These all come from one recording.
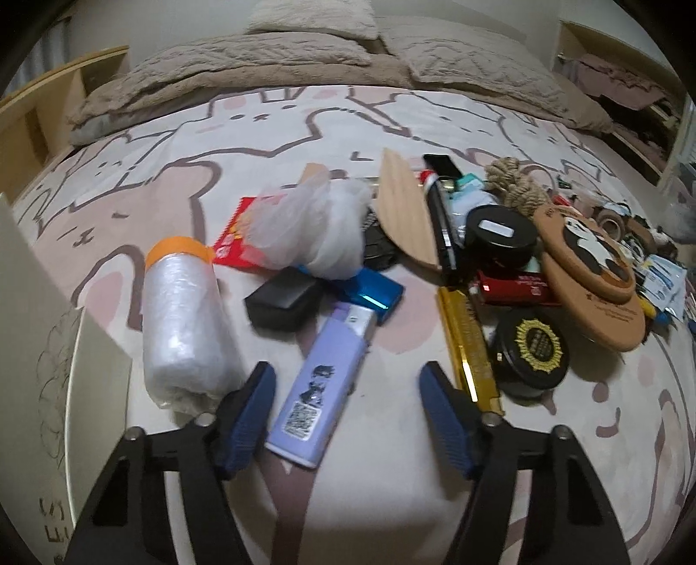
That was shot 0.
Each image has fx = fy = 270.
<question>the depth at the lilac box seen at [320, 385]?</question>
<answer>Estimated at 106 mm.</answer>
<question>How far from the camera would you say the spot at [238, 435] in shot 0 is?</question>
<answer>Looks like 71 mm.</answer>
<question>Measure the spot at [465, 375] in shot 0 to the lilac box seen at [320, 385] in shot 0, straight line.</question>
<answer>The distance is about 67 mm.</answer>
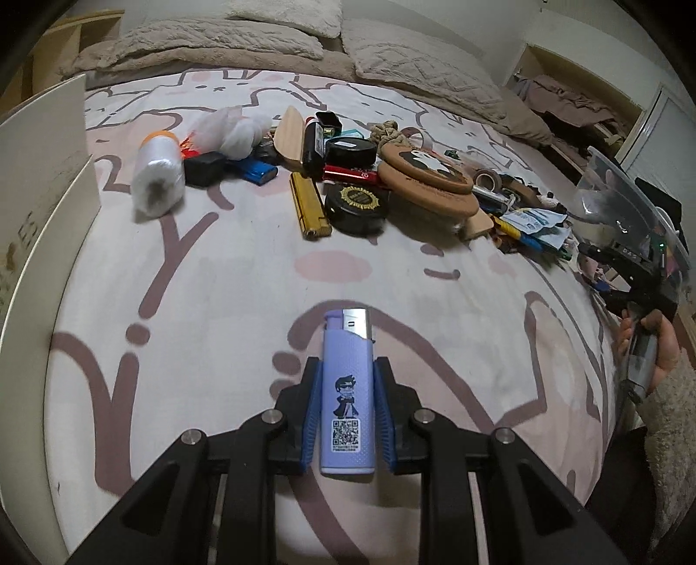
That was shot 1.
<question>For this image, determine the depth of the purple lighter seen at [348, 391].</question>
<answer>It's about 106 mm away.</answer>
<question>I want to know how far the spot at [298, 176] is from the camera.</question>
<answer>It's 212 mm away.</answer>
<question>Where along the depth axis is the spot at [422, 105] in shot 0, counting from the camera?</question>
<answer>I'd say 378 mm.</answer>
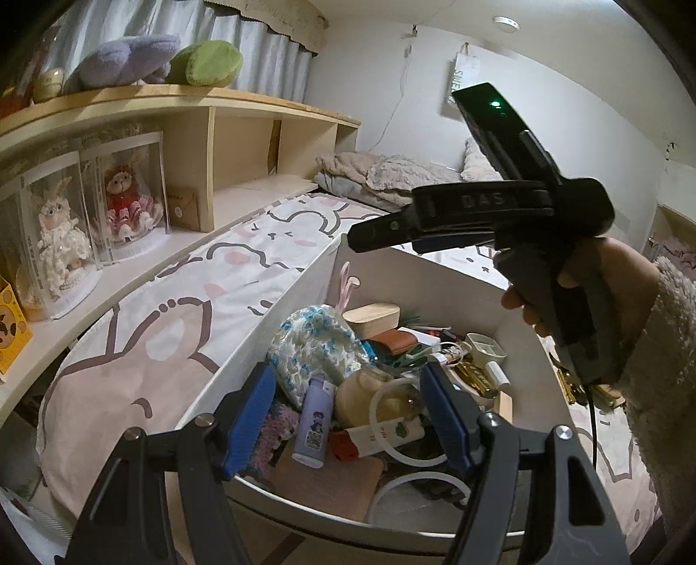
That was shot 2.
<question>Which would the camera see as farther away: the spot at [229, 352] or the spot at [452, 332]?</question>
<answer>The spot at [452, 332] is deeper.</answer>
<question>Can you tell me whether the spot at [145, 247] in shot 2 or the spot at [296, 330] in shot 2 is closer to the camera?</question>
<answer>The spot at [296, 330] in shot 2.</answer>
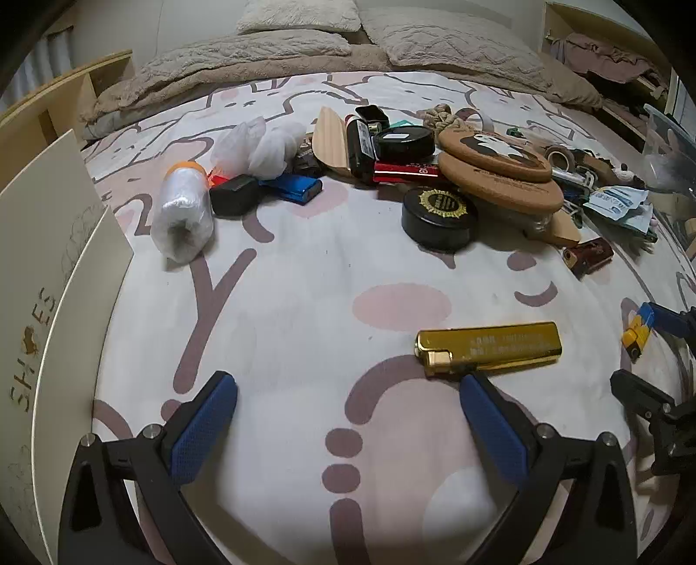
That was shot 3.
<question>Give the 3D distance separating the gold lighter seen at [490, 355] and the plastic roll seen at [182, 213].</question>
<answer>Roughly 181 mm.</answer>
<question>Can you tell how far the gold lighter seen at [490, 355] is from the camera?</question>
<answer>103 mm from the camera.</answer>
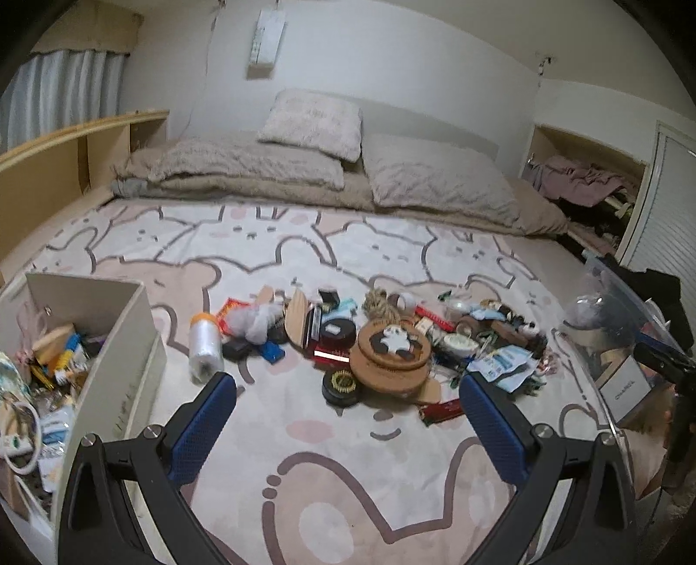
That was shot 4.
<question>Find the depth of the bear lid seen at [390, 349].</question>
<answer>Roughly 323 mm from the viewpoint.</answer>
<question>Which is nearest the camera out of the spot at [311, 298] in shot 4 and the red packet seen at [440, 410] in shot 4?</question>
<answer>Should be the red packet seen at [440, 410] in shot 4.</answer>
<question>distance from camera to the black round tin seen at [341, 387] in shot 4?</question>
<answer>Somewhere near 295 mm.</answer>
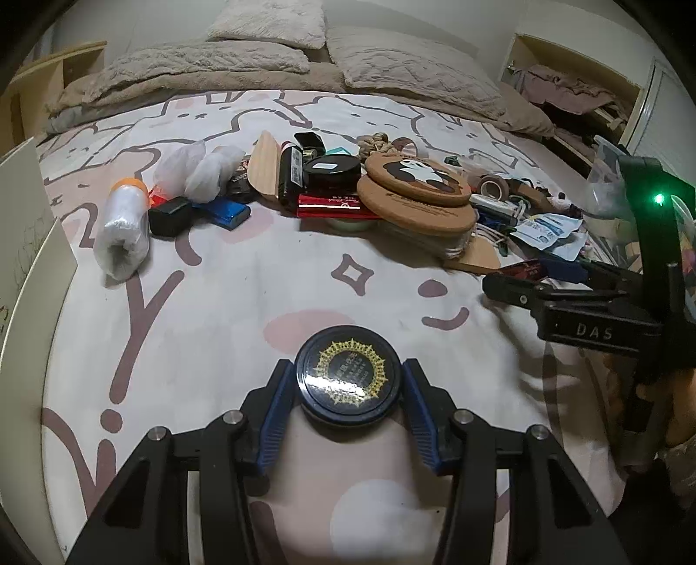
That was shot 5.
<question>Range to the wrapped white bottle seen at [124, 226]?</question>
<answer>Depth: 123 mm.</answer>
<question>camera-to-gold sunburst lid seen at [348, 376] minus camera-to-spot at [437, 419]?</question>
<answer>About 33 mm.</answer>
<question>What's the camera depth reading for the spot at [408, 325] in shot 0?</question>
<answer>Estimated at 135 mm.</answer>
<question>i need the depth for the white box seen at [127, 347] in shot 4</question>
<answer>About 190 mm from the camera.</answer>
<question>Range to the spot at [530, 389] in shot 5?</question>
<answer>Looks like 135 mm.</answer>
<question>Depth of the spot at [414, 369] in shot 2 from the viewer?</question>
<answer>About 278 mm from the camera.</answer>
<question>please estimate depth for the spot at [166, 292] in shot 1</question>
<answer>Around 123 mm.</answer>
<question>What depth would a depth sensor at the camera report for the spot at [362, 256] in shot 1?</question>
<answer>It's about 178 mm away.</answer>
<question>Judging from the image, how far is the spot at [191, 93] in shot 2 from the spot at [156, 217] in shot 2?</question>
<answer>About 244 mm apart.</answer>
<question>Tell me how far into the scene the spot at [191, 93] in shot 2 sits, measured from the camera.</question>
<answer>About 268 mm from the camera.</answer>
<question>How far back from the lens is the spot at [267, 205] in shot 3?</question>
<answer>Maybe 182 mm.</answer>
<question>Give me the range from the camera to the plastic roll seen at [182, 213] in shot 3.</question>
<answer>135 mm from the camera.</answer>
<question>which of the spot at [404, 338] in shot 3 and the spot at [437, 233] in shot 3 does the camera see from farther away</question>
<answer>The spot at [437, 233] in shot 3 is more distant.</answer>
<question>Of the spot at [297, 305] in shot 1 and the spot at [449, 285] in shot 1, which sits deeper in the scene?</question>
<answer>The spot at [449, 285] in shot 1 is deeper.</answer>
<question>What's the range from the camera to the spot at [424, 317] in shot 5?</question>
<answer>158 mm, roughly.</answer>
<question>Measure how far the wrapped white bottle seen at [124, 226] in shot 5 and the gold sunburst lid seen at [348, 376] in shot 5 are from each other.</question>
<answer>Roughly 163 mm in a straight line.</answer>
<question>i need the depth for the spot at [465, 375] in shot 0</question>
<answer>Depth: 113 mm.</answer>
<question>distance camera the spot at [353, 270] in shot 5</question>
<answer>Somewhere near 175 mm.</answer>
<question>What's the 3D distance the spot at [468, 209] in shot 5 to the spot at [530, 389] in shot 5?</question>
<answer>I get 143 mm.</answer>
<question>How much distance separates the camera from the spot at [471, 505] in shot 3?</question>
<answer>Estimated at 71 mm.</answer>
